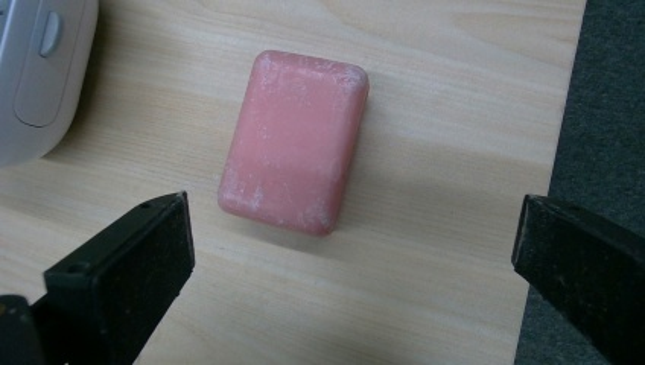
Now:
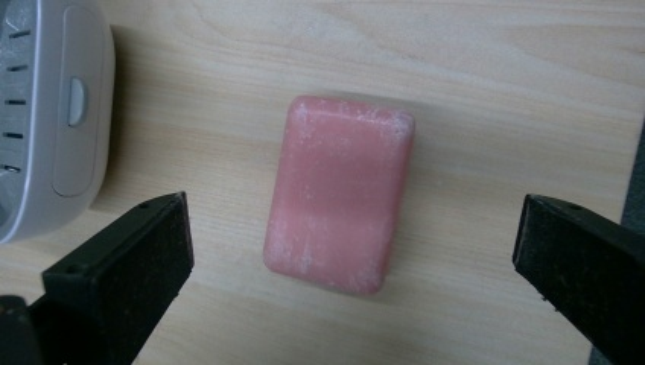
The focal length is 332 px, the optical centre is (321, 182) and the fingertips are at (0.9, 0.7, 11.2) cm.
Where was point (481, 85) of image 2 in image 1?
[430, 60]
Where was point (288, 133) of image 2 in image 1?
[252, 80]
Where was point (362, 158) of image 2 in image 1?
[317, 104]
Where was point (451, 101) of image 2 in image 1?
[403, 72]
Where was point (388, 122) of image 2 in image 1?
[342, 72]
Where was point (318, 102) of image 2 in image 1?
[281, 54]
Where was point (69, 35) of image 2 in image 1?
out of view
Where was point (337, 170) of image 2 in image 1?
[293, 113]
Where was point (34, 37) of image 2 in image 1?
out of view
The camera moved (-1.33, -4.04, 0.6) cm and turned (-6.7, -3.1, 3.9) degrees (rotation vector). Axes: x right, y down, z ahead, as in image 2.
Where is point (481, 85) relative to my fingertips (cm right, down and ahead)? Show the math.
In image 1: (430, 60)
Lens distortion: small
With the camera's turn undone = (430, 60) rotated by (6.7, 3.1, -3.9) degrees = (446, 2)
Disparity in y = 2 - 85 = -83 px
Pixels from centre = 2 - 182 = -180 px
Depth = (focal length · move down - pixels from centre · move ahead) / disparity = (332 · (-4.04) - (-180) · 0.6) / (-83) = (-1341.28 - (-108)) / (-83) = -1233.28 / (-83) = 14.9 cm
Right of the camera = (x - centre x) · depth / focal length = (481 - 321) · 14.9 / 332 = 7.2 cm
Down from the camera = (y - centre y) · depth / focal length = (85 - 182) · 14.9 / 332 = -4.4 cm
From the fingertips = (right, down, depth) - fingertips = (7.2, -4.4, 14.9) - (0.9, 0.7, 11.2) = (6.3, -5.1, 3.7) cm
Between the fingers? no
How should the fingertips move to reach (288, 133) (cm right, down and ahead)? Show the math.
In image 1: (252, 80)
Lens distortion: small
With the camera's turn undone = (252, 80) rotated by (6.7, 3.1, -3.9) degrees = (260, 42)
Disparity in y = 42 - 133 = -91 px
Pixels from centre = 42 - 182 = -140 px
Depth = (focal length · move down - pixels from centre · move ahead) / disparity = (332 · (-4.04) - (-140) · 0.6) / (-91) = (-1341.28 - (-84)) / (-91) = -1257.28 / (-91) = 13.8 cm
Right of the camera = (x - centre x) · depth / focal length = (288 - 321) · 13.8 / 332 = -1.4 cm
Down from the camera = (y - centre y) · depth / focal length = (133 - 182) · 13.8 / 332 = -2.0 cm
From the fingertips = (right, down, depth) - fingertips = (-1.4, -2.0, 13.8) - (0.9, 0.7, 11.2) = (-2.3, -2.7, 2.6) cm
Between the fingers? no
